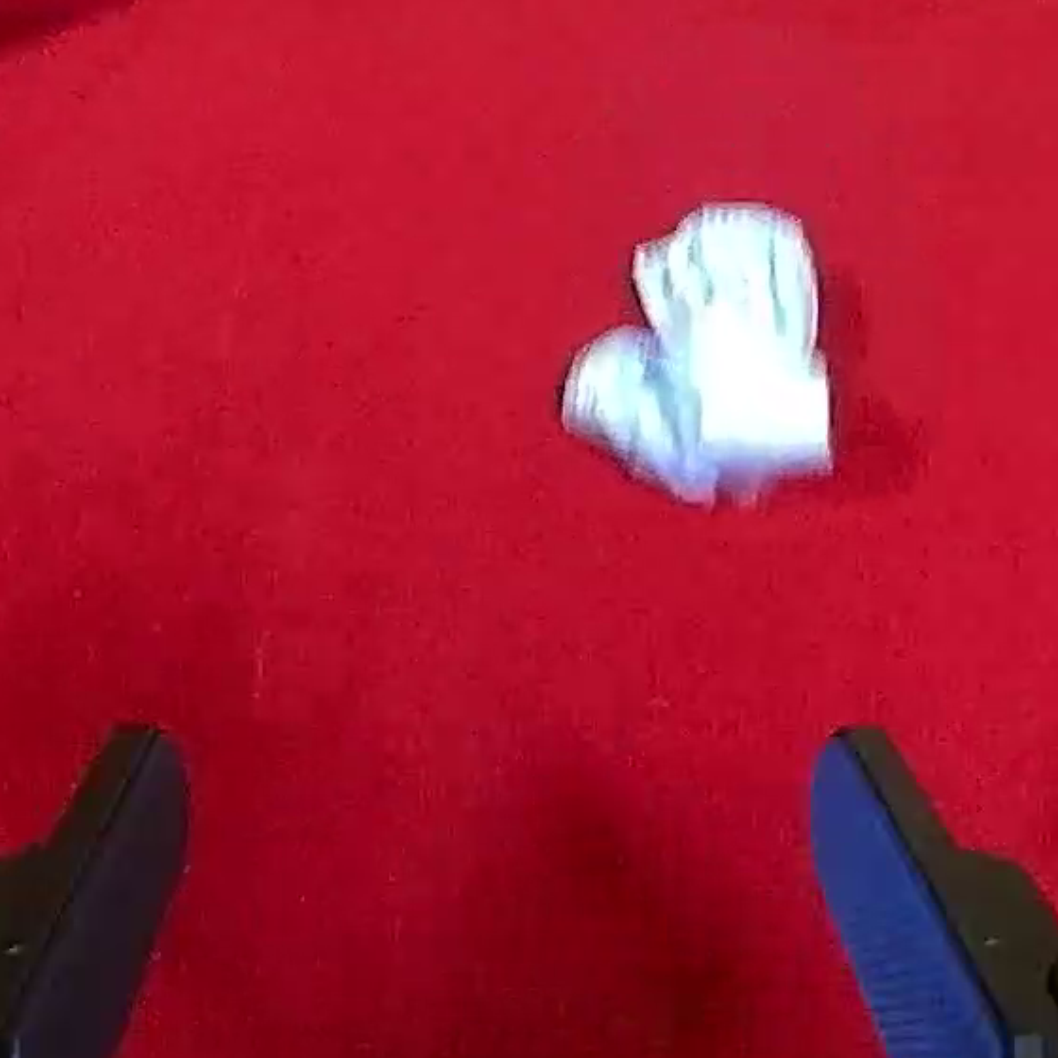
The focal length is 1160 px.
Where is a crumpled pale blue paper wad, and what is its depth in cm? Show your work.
Location: (711, 358)
Edges: (568, 370), (820, 342)
Size in pixels = √((820 − 568)² + (370 − 342)²) = 254 px
Actual size ≈ 5.6 cm
Depth = focal length × actual size ÷ size in pixels = 1160 × 5.6 ÷ 254 = 25.6 cm
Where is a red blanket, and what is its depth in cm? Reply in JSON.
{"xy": [118, 378], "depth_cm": 26.3}
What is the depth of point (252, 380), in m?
0.26
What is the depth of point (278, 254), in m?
0.30
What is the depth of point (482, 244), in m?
0.30
